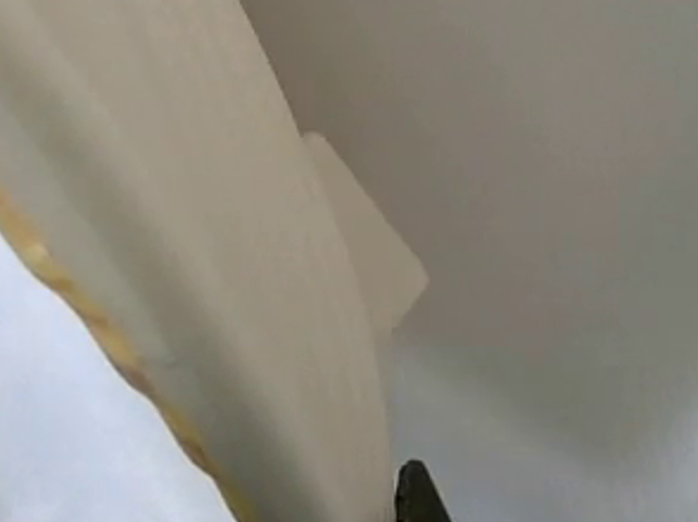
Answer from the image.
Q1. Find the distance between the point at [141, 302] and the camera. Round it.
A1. 7 centimeters

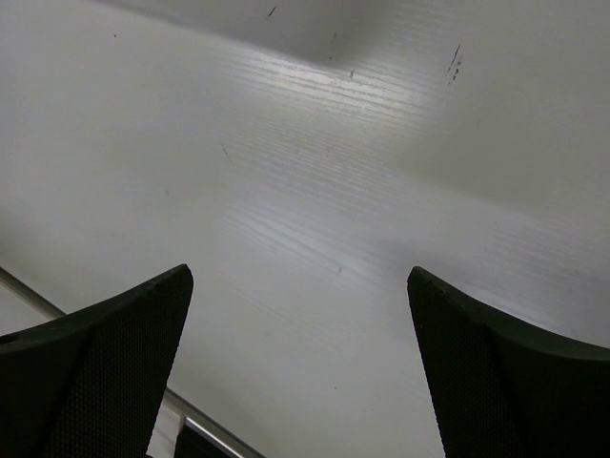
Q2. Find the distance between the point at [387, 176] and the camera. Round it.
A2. 22 centimeters

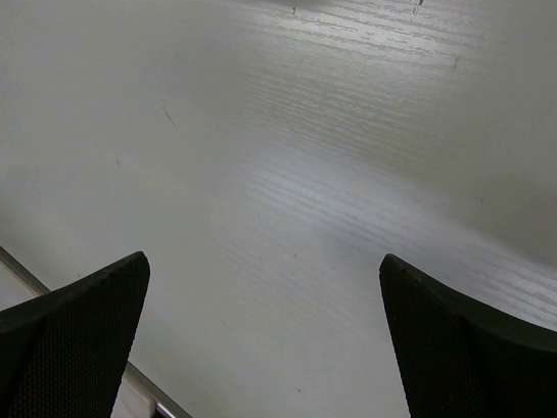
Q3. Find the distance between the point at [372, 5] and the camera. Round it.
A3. 16 centimeters

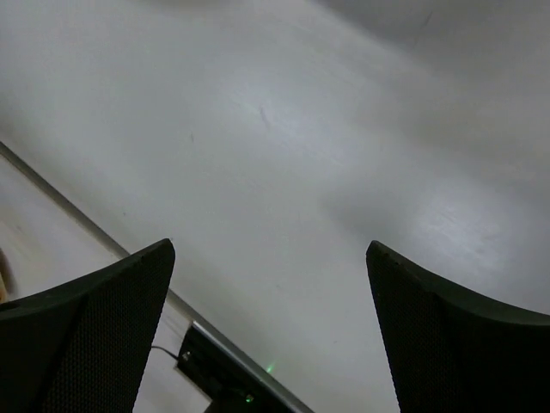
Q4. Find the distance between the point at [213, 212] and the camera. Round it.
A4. 29 centimeters

